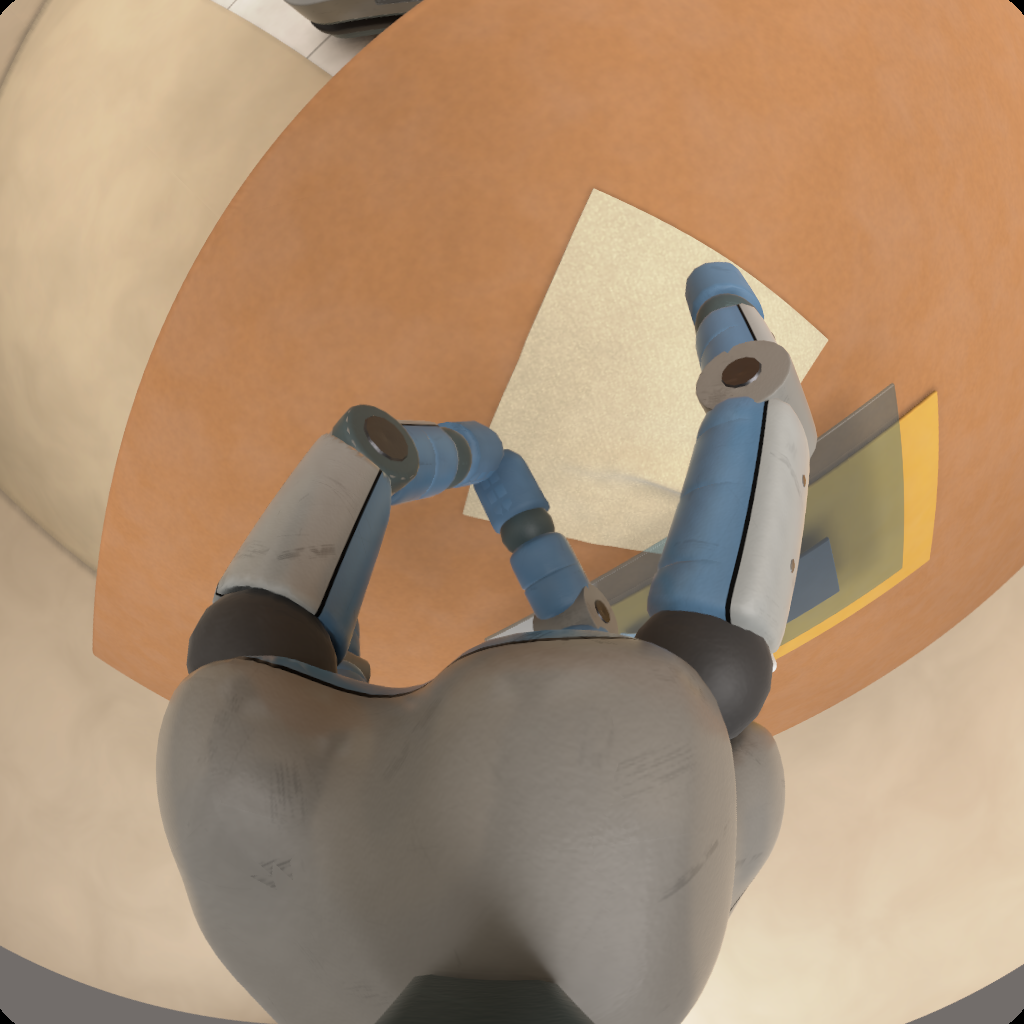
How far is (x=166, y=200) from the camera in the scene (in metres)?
0.585

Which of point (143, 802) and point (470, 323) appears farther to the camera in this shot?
point (143, 802)

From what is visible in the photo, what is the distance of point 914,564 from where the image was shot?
0.379 m

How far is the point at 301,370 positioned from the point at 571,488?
0.187 meters

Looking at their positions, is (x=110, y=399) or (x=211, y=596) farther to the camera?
(x=110, y=399)

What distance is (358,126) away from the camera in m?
0.137

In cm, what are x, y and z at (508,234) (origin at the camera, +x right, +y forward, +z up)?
(-0.2, 18.1, 13.6)

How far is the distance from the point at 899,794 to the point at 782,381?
5.429ft

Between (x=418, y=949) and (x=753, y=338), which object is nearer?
(x=418, y=949)

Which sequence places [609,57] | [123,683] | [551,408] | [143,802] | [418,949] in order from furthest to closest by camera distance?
[123,683]
[143,802]
[551,408]
[609,57]
[418,949]

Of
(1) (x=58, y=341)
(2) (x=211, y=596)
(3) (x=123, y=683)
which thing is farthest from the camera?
(3) (x=123, y=683)

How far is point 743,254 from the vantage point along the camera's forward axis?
0.184 metres

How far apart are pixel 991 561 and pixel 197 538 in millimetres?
1153

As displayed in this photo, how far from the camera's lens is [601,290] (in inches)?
7.91

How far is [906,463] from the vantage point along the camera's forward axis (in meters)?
0.274

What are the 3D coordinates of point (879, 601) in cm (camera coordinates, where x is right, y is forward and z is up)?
(50.8, 43.3, -12.4)

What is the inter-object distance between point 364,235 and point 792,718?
1043mm

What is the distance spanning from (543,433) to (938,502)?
46.9cm

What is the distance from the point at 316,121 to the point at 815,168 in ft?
0.870

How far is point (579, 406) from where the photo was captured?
0.246 metres

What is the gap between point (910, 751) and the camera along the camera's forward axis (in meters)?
0.806

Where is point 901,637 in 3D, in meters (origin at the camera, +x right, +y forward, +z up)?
(0.715, 0.536, -0.230)

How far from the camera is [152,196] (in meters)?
0.566
